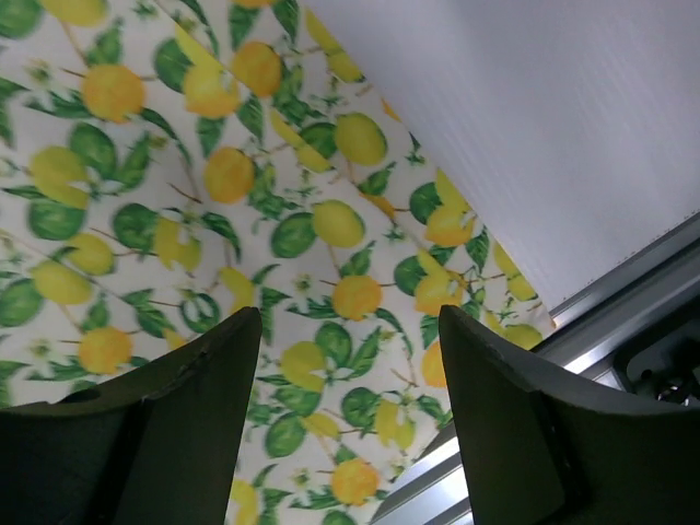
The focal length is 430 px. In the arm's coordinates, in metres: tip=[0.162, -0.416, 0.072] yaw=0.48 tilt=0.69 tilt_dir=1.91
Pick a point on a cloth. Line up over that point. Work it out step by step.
Cloth: pixel (208, 163)
Where the gripper would land: (335, 274)
Offset right in the image ≈ -0.053 m
Offset up in the image ≈ 0.051 m
Image right, in the arm's axes = (cos(yaw), sin(yaw)) = (cos(0.48), sin(0.48)) = (0.887, 0.462)
Image up, in the arm's axes = (-sin(yaw), cos(yaw)) = (-0.462, 0.887)
Move = offset right × image right + offset up × image up = -0.053 × (0.887, 0.462) + 0.051 × (-0.462, 0.887) = (-0.071, 0.021) m
Target = tip + move = (0.162, -0.416) + (-0.071, 0.021) = (0.091, -0.395) m
Distance to move = √((-0.071)² + 0.021²) = 0.074 m
Already lined up (within 0.02 m)? 0.074 ≥ 0.02, so no
